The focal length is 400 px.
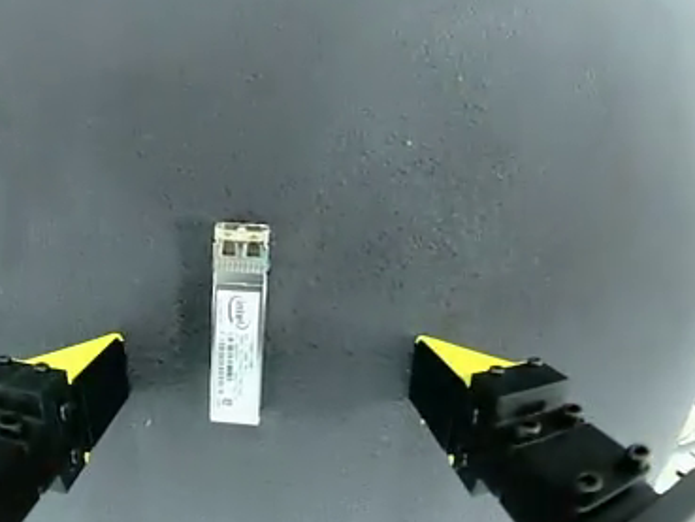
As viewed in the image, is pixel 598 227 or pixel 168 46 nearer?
pixel 168 46

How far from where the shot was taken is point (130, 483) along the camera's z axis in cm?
9.8

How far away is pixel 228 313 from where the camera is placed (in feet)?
0.317

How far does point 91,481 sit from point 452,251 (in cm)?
13.5

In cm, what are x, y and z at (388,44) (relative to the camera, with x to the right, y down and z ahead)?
(1.5, -6.4, 10.6)

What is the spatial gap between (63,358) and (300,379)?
62mm

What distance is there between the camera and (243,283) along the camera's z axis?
0.096m

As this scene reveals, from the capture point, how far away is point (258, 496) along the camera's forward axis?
4.17 inches

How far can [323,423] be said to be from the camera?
108mm

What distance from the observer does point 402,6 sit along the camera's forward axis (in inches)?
4.18

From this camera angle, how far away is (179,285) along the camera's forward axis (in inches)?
3.91

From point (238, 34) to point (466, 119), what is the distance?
7.3 centimetres

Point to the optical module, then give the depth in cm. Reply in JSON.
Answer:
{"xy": [236, 349], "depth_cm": 9.8}

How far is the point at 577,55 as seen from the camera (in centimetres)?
11.9

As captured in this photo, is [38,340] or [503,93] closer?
[38,340]

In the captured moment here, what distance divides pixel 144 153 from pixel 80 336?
0.057 m

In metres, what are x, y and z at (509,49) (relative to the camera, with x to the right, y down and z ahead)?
(0.059, -0.067, 0.113)
